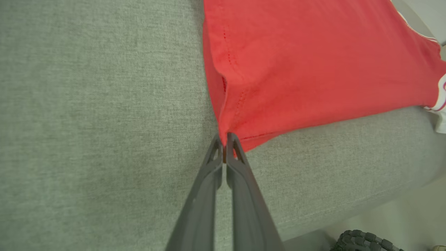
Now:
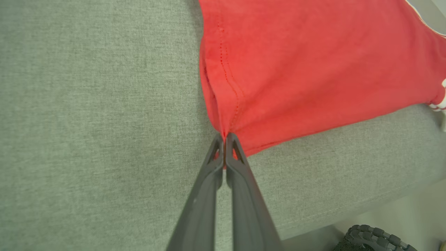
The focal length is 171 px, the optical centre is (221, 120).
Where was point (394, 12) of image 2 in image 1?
[383, 15]
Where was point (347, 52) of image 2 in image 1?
[342, 48]
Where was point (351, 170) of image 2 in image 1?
[348, 166]
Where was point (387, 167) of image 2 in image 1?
[383, 164]
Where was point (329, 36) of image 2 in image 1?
[324, 31]
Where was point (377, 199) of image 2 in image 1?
[375, 197]
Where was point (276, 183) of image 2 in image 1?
[274, 176]
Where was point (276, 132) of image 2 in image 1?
[274, 122]
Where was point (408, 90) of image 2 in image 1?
[400, 89]
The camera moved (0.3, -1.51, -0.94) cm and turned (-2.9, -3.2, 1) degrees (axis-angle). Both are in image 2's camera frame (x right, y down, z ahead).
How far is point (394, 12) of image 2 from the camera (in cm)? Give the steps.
In image 1: (383, 15)
Lens distortion: too large to triangulate
Depth ≈ 20.0 cm
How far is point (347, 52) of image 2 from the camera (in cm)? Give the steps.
In image 1: (342, 48)
Lens distortion: too large to triangulate
Depth ≈ 16.4 cm
